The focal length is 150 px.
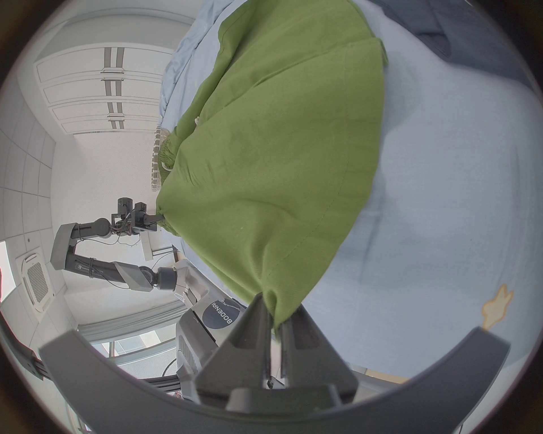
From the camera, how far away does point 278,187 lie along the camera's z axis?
12.5cm

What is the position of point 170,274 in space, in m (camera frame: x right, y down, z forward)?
(-0.343, 0.196, 0.424)

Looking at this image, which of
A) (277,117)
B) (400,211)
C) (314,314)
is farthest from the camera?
(314,314)

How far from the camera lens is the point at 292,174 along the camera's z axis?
115 mm

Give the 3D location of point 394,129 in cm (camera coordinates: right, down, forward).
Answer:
(8.2, -5.8, 6.9)

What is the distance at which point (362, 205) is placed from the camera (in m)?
0.089

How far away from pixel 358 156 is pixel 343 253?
2.86 inches

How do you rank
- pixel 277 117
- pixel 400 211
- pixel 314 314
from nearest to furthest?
pixel 400 211
pixel 277 117
pixel 314 314

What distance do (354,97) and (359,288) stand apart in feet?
0.453

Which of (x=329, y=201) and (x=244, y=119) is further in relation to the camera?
(x=244, y=119)

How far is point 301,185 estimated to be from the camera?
0.365 ft

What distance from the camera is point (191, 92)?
1.107ft

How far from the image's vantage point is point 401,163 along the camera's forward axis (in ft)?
0.232

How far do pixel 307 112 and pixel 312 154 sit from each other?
32mm

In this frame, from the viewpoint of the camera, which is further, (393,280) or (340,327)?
(340,327)

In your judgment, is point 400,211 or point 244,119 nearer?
point 400,211

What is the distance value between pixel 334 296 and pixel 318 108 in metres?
0.153

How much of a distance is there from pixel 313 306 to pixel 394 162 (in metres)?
0.142

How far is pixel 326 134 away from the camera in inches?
3.63

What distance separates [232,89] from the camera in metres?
0.142

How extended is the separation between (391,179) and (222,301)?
338 millimetres

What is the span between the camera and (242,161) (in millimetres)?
144

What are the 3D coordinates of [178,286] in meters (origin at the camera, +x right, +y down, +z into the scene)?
(-0.315, 0.237, 0.422)
